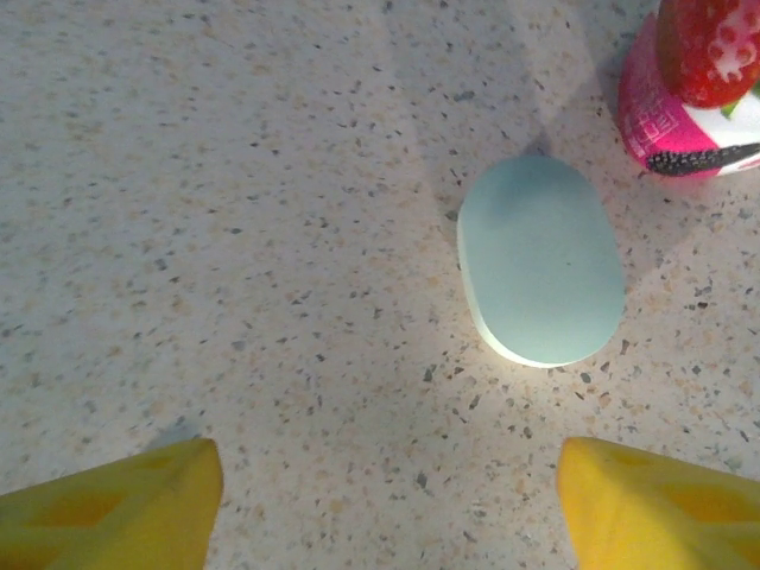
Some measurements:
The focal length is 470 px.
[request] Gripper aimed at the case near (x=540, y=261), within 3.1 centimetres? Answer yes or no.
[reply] no
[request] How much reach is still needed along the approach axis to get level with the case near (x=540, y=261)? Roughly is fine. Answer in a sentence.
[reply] Ignoring sideways offset, the case near (x=540, y=261) is ahead of the fingertips along the gripper's axis by 5 centimetres.
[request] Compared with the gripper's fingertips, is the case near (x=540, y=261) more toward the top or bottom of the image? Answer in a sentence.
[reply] The case near (x=540, y=261) is closer to the top edge than the gripper's fingertips.
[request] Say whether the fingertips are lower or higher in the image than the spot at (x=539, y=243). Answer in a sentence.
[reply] In the image, the fingertips appear lower than the spot at (x=539, y=243).
